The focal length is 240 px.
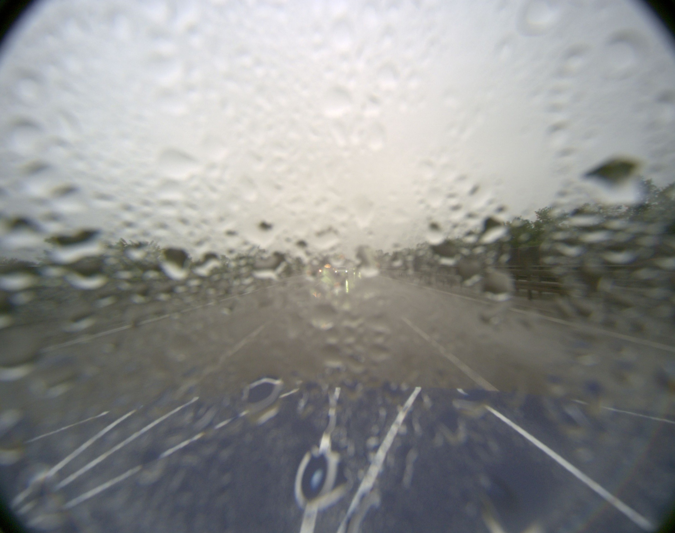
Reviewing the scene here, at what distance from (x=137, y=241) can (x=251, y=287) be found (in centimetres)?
1159

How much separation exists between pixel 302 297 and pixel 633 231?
35.3 meters

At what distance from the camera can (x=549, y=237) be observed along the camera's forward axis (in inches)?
1351

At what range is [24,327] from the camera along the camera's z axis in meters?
7.28

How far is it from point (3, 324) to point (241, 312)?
643 cm

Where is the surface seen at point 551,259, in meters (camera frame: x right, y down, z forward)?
(28.13, -1.29, 31.32)

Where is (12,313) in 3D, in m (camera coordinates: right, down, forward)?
(-9.88, 1.35, 7.18)

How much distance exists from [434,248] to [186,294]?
69471 mm

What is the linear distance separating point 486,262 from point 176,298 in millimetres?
49785

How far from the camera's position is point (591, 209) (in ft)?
100

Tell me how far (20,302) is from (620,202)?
46077mm

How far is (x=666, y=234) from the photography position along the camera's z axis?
20162 millimetres

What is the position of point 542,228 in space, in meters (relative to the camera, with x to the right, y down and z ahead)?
(31.25, -6.17, 36.29)

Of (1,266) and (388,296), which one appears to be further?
(1,266)

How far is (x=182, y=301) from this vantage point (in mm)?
12729

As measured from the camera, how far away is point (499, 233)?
45.9 m

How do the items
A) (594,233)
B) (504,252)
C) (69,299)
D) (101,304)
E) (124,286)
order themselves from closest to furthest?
(69,299) → (101,304) → (124,286) → (594,233) → (504,252)

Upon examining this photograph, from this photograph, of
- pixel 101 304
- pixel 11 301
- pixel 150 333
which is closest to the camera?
pixel 150 333

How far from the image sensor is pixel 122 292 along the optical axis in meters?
10.7

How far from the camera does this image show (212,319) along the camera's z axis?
7.86 m

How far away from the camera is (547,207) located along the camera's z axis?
37.1 m

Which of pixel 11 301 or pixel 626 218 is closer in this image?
pixel 11 301

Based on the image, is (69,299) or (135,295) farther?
(135,295)
